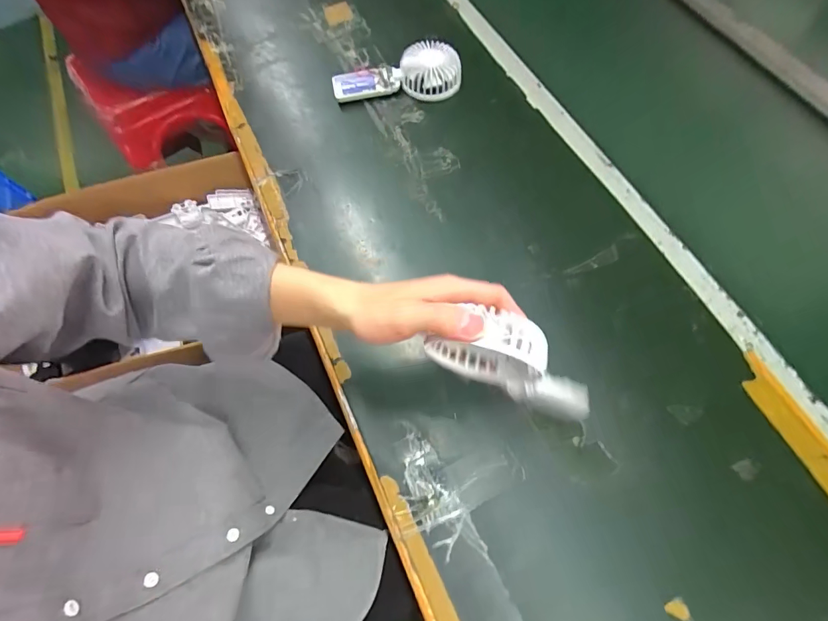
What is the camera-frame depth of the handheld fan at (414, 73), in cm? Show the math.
Edges: (331, 78), (462, 76)
True span across the view ≈ 18.7 cm
Apparent span = √((462 − 331)² + (78 − 76)²) = 131 px
Focal length ≈ 400 px
Distance from the camera = focal length × true span ÷ apparent span = 400 × 18.7 ÷ 131 = 57.1 cm
